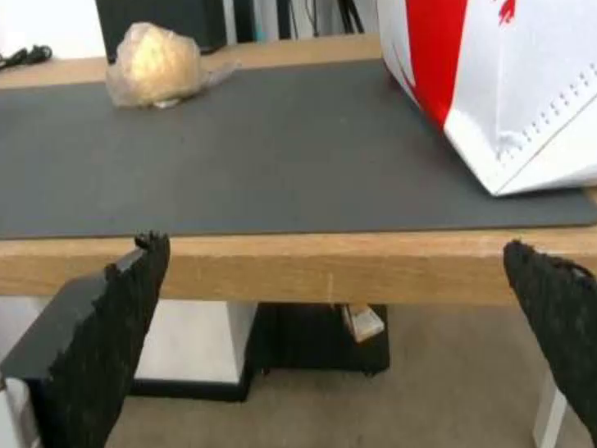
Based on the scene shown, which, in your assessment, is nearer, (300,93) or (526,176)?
(526,176)

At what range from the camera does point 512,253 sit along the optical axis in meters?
0.122

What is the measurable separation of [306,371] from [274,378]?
0.103 meters

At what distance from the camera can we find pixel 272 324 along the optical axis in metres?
1.354

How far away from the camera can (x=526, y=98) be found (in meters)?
0.210

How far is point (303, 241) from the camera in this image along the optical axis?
0.702 ft

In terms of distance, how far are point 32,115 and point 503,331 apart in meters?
1.363

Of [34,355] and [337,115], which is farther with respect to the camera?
[337,115]

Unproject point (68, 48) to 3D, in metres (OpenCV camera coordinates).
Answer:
(-0.511, -0.293, 0.901)

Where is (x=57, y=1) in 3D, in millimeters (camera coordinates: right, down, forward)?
(-515, -357, 871)

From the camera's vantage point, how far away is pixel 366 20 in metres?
2.895

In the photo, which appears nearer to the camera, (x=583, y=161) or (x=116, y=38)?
(x=583, y=161)

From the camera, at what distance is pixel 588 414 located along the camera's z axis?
8.8 cm

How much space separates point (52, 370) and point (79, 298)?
18 millimetres

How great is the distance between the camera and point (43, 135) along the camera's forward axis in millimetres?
411

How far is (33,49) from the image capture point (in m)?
0.875

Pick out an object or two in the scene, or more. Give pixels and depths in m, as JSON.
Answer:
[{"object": "big red-and-white takeout bag", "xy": [562, 60], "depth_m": 0.202}]

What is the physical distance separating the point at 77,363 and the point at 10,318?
135.7 cm
